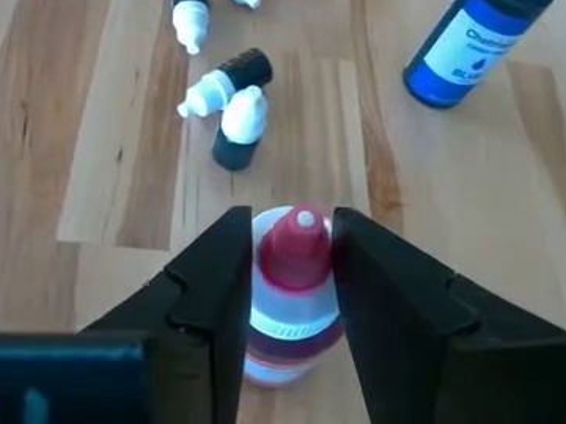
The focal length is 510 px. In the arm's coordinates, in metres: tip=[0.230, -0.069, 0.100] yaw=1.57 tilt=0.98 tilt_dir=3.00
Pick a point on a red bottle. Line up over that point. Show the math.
Red bottle: pixel (288, 270)
Going straight down, the gripper lands at: (300, 234)
Error right in the image ≈ -0.004 m
Error up in the image ≈ -0.009 m
Image right, in the arm's axes = (cos(yaw), sin(yaw)) = (cos(1.57), sin(1.57)) = (0.001, 1.000)
Image up, in the arm's axes = (-sin(yaw), cos(yaw)) = (-1.000, 0.001)
Move = error right × image right + error up × image up = -0.004 × (0.001, 1.000) + (-0.009) × (-1.000, 0.001) = (0.009, -0.004) m
Target = tip + move = (0.230, -0.069) + (0.009, -0.004) = (0.239, -0.073) m
Length of the move = √(0.009² + (-0.004)²) = 0.010 m
Lined up already (within 0.02 m)? 0.010 < 0.02, so yes
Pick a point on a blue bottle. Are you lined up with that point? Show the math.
Blue bottle: pixel (486, 8)
Going straight down, the gripper lands at: (300, 234)
Error right in the image ≈ 0.095 m
Error up in the image ≈ 0.124 m
Image right, in the arm's axes = (cos(yaw), sin(yaw)) = (cos(1.57), sin(1.57)) = (0.001, 1.000)
Image up, in the arm's axes = (-sin(yaw), cos(yaw)) = (-1.000, 0.001)
Move = error right × image right + error up × image up = 0.095 × (0.001, 1.000) + 0.124 × (-1.000, 0.001) = (-0.124, 0.095) m
Target = tip + move = (0.230, -0.069) + (-0.124, 0.095) = (0.106, 0.026) m
Length of the move = √((-0.124)² + 0.095²) = 0.156 m
Lined up (within 0.02 m)? 0.156 ≥ 0.02, so no
